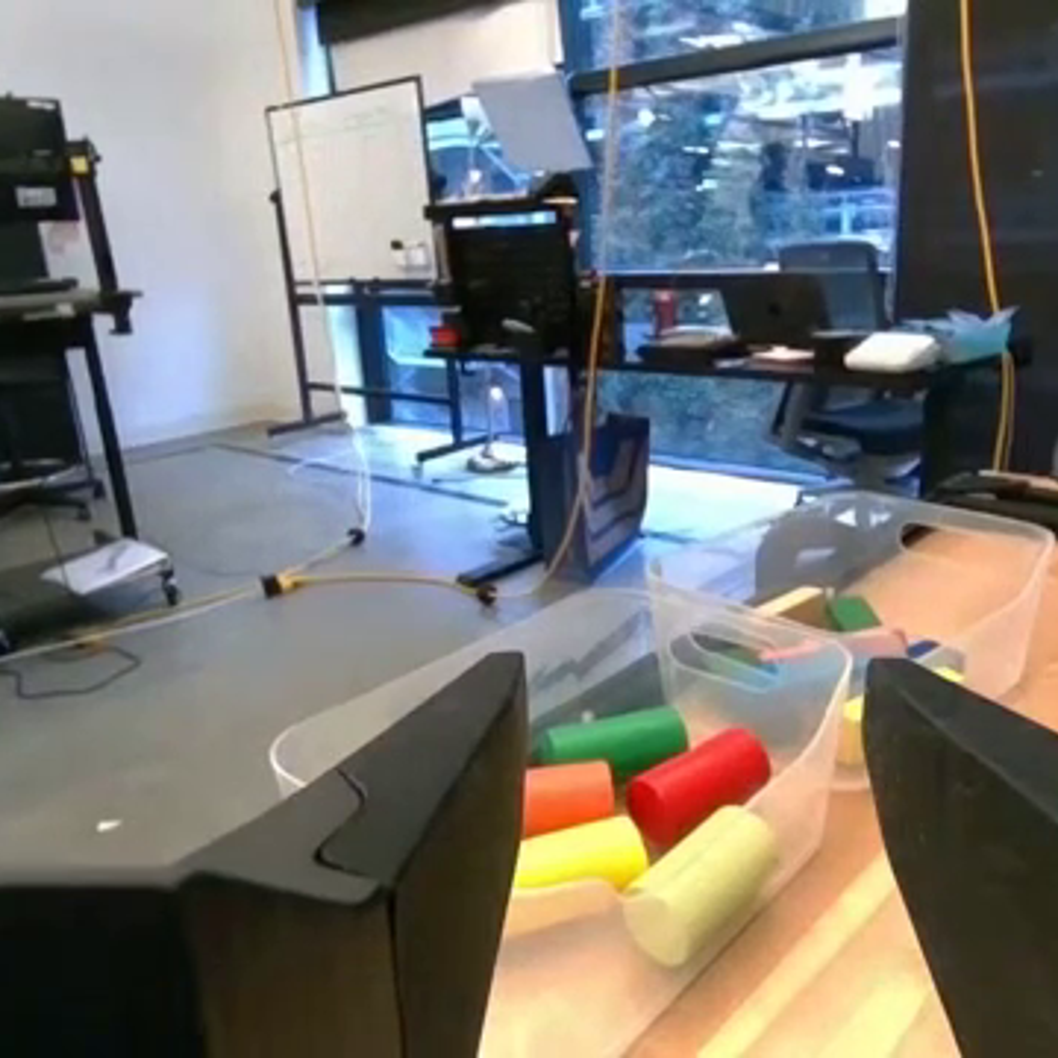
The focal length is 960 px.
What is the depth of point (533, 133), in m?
3.430
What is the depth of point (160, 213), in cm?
438.3
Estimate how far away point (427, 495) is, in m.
4.041
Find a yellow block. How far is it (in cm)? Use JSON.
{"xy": [692, 897], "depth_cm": 32.1}
